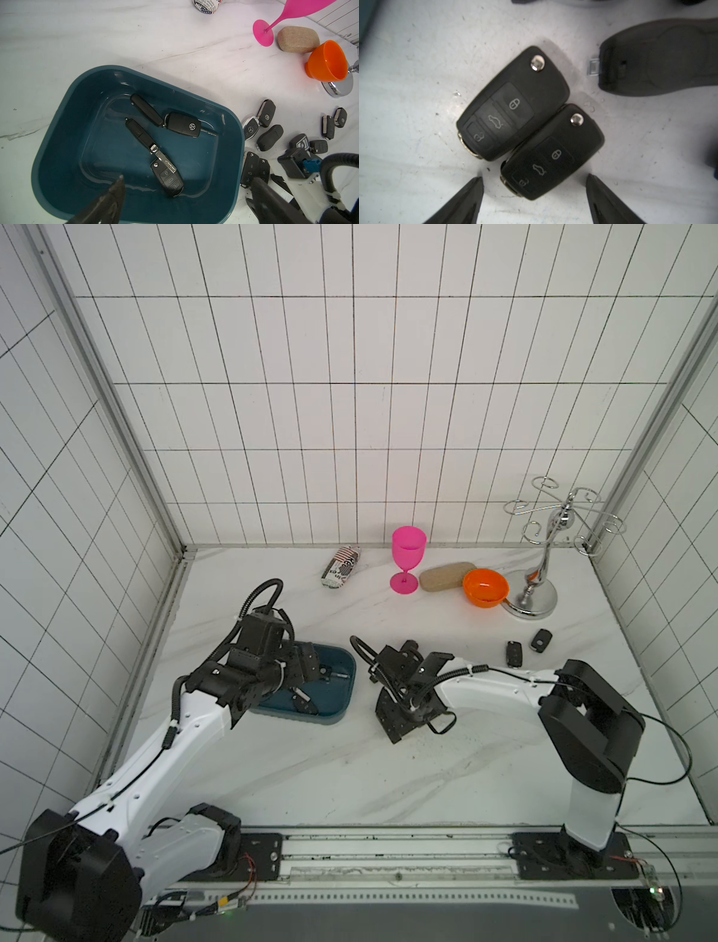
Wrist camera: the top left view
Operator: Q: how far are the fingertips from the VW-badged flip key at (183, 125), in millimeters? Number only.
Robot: 128
